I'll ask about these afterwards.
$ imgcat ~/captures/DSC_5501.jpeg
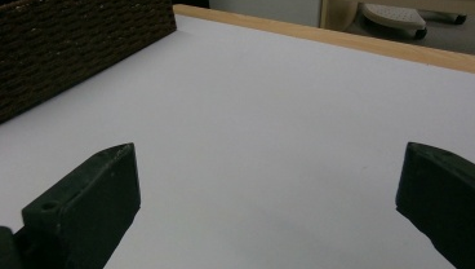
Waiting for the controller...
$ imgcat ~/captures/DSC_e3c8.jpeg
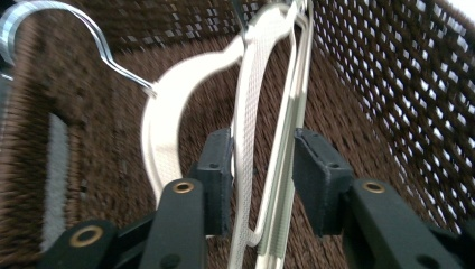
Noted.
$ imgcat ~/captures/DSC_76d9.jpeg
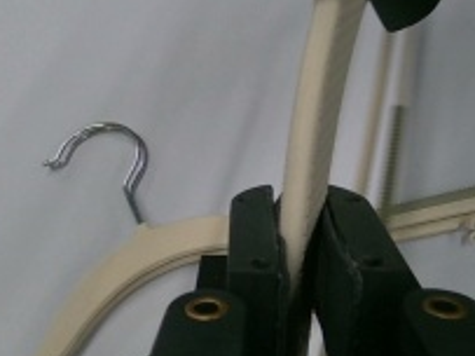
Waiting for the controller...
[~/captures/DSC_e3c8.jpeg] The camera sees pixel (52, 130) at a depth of 13.0 centimetres.
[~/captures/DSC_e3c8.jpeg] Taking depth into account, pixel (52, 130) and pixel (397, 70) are 25.9 centimetres apart.
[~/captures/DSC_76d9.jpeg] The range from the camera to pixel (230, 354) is 6.2 centimetres.
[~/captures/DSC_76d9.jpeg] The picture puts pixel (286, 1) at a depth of 34.0 centimetres.
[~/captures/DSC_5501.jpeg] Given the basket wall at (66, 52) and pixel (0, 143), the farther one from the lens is the basket wall at (66, 52).
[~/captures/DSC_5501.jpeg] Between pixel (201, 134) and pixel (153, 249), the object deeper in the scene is pixel (201, 134).
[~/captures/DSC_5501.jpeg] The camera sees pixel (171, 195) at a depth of 26.3 centimetres.
